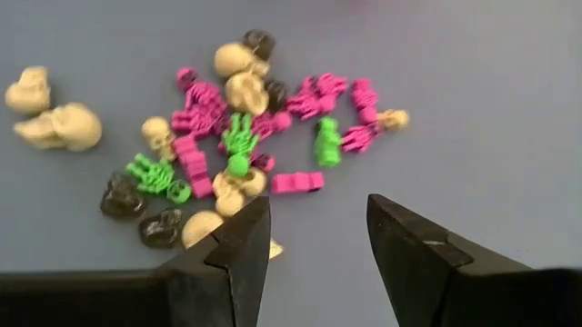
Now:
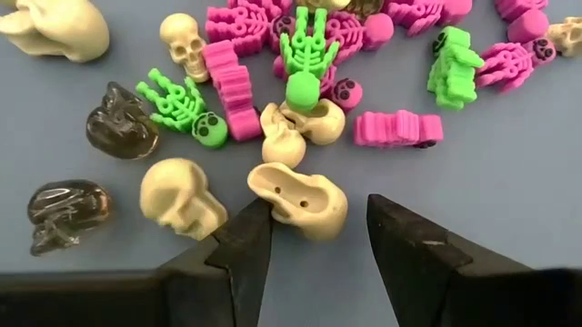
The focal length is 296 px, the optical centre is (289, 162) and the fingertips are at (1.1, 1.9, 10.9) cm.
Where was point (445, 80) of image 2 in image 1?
[321, 151]
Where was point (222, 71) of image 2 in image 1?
[188, 155]
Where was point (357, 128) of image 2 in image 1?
[273, 184]
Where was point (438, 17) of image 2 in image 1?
[317, 112]
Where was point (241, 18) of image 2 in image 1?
[195, 119]
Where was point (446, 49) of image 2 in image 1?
[321, 133]
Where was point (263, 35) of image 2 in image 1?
[210, 129]
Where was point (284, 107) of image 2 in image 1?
[226, 174]
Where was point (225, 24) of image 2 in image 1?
[185, 123]
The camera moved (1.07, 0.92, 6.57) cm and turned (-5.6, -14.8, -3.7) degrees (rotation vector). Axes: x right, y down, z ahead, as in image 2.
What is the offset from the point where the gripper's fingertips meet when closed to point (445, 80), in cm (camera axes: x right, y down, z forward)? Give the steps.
Same point in image 1: (321, 151)
Lens distortion: small
Without the rotation = (321, 151) rotated by (5.6, 14.8, 3.7) degrees = (405, 125)
Parallax in y = 125 - 80 = 45 px
Pixels from centre = 125 - 162 = -37 px
Depth = (focal length * move down - pixels from centre * move ahead) / parallax = (296 * 0.92 - (-37) * 6.57) / 45 = (272.32 - (-243.09)) / 45 = 515.41 / 45 = 11.5 cm
Right of the camera = (x - centre x) * depth / focal length = (445 - 289) * 11.5 / 296 = 6.1 cm
Down from the camera = (y - centre y) * depth / focal length = (80 - 162) * 11.5 / 296 = -3.2 cm
From the fingertips = (right, down, depth) - fingertips = (6.1, -3.2, 11.5) - (1.1, 1.9, 10.9) = (5.0, -5.1, 0.6) cm
Between the fingers? no
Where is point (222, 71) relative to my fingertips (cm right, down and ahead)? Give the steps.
Same point in image 1: (188, 155)
Lens distortion: small
Without the rotation = (188, 155) rotated by (5.6, 14.8, 3.7) degrees = (269, 123)
Parallax in y = 123 - 71 = 52 px
Pixels from centre = 123 - 162 = -39 px
Depth = (focal length * move down - pixels from centre * move ahead) / parallax = (296 * 0.92 - (-39) * 6.57) / 52 = (272.32 - (-256.23)) / 52 = 528.55 / 52 = 10.2 cm
Right of the camera = (x - centre x) * depth / focal length = (222 - 289) * 10.2 / 296 = -2.3 cm
Down from the camera = (y - centre y) * depth / focal length = (71 - 162) * 10.2 / 296 = -3.1 cm
From the fingertips = (right, down, depth) - fingertips = (-2.3, -3.1, 10.2) - (1.1, 1.9, 10.9) = (-3.4, -5.0, -0.7) cm
Between the fingers? no
